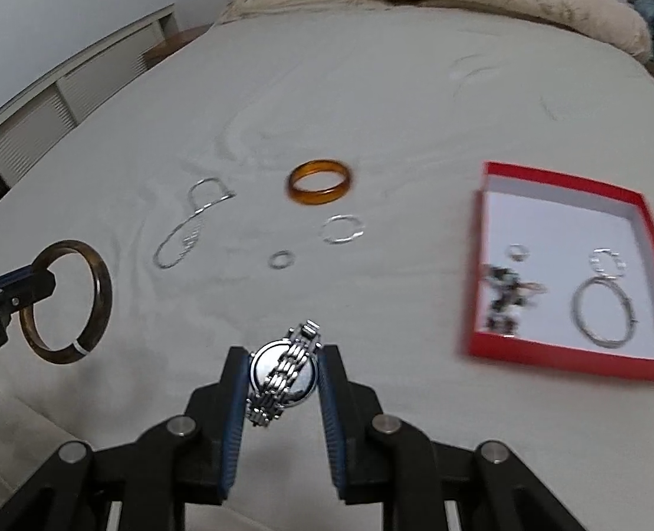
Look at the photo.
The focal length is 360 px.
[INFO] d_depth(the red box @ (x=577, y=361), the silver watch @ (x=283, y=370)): 98mm
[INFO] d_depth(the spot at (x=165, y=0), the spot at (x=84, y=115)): 241mm
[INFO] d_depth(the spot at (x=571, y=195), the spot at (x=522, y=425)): 112mm
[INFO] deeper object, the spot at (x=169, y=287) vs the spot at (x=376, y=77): the spot at (x=376, y=77)
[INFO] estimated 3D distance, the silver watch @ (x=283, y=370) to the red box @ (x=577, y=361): 226mm
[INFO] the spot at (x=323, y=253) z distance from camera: 337mm
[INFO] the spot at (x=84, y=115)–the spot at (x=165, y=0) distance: 903mm
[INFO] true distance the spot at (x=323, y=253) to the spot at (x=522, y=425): 228mm
